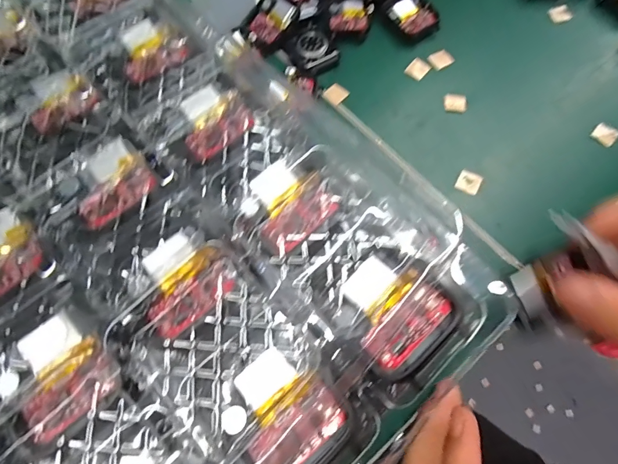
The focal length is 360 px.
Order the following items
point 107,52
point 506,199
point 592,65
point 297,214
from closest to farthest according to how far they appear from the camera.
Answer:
1. point 297,214
2. point 107,52
3. point 506,199
4. point 592,65

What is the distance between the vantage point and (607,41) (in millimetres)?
300

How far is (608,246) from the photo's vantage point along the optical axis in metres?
0.170

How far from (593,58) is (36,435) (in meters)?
0.425

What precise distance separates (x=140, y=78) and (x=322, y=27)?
18.4cm

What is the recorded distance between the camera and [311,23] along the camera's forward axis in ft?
1.002

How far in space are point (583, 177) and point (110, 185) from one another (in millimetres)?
329

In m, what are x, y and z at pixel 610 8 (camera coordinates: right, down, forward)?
(0.252, -0.187, 0.304)

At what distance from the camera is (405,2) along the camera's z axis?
30.8cm

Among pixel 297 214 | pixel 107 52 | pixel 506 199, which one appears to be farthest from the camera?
pixel 506 199

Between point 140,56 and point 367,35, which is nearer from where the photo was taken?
point 140,56

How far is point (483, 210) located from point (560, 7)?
0.677 ft

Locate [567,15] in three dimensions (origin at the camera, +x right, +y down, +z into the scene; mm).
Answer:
(218, -182, 306)

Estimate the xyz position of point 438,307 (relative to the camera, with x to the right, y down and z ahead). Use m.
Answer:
(0.043, 0.025, 0.119)

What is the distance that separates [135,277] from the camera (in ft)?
0.401

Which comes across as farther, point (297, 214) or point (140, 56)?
point (140, 56)

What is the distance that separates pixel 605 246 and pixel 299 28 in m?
0.264

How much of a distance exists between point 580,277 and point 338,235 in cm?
13.2

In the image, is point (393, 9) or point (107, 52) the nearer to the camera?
point (107, 52)

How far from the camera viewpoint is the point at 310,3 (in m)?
0.309

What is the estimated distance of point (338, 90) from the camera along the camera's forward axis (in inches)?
11.29

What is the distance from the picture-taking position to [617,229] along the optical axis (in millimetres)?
169

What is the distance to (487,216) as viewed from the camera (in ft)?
0.817
